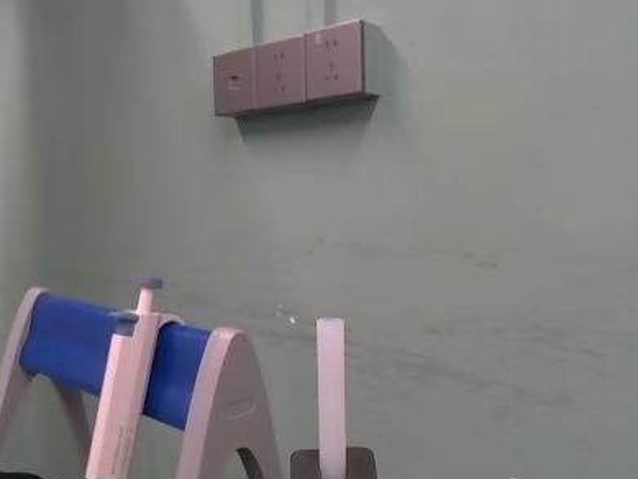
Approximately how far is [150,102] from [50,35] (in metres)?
0.373

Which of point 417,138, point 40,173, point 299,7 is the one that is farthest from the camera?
point 40,173

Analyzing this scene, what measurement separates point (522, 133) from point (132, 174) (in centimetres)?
69.0

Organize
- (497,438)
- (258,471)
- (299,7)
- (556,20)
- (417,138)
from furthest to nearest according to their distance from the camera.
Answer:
(299,7) > (417,138) > (497,438) > (556,20) > (258,471)

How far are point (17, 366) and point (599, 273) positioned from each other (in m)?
0.563

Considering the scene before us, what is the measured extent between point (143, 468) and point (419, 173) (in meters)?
0.725

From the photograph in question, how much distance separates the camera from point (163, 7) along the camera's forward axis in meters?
1.039

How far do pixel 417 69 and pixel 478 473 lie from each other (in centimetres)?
46.4

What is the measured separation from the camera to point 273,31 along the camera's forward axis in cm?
88.8

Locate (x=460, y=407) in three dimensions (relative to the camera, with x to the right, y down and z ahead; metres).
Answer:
(0.159, 0.190, 0.738)

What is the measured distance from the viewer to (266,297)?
3.021 feet

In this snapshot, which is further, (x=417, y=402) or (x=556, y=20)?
(x=417, y=402)

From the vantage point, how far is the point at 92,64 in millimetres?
1177

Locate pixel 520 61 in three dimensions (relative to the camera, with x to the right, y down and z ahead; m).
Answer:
(0.209, -0.185, 0.677)

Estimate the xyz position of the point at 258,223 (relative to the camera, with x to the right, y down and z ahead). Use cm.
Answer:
(-8.7, -2.2, 92.5)

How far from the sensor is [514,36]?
680 millimetres

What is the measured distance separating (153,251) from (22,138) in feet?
1.690

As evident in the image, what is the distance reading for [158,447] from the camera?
107.9 cm

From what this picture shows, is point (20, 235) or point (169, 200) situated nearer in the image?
point (169, 200)

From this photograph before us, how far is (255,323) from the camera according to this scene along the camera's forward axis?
93.8 cm

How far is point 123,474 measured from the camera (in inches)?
17.53

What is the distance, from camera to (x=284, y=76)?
83.1cm
